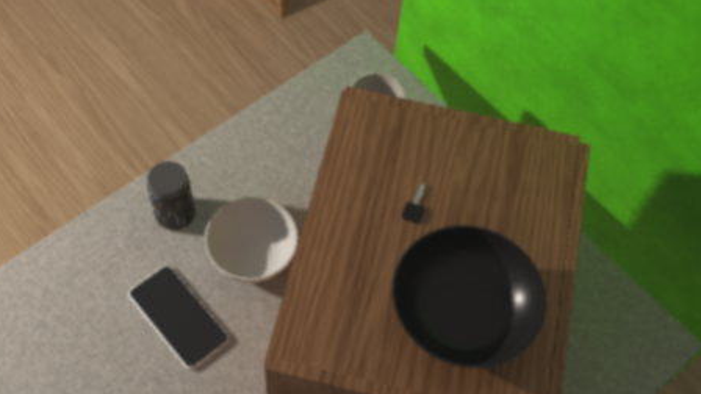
- range to the bowl at [468, 296]: 1.08 metres
- real distance the phone at [179, 316] to the bowl at [468, 296]: 0.48 metres
- depth at the jar at [171, 196]: 1.33 metres
- depth reading for point [345, 346]: 1.04 metres
- nearest to cam (the phone at [179, 316]|point [319, 366]): Point [319, 366]
- point [13, 146] camera range: 2.29 metres
- point [160, 322] depth (from camera): 1.34 metres
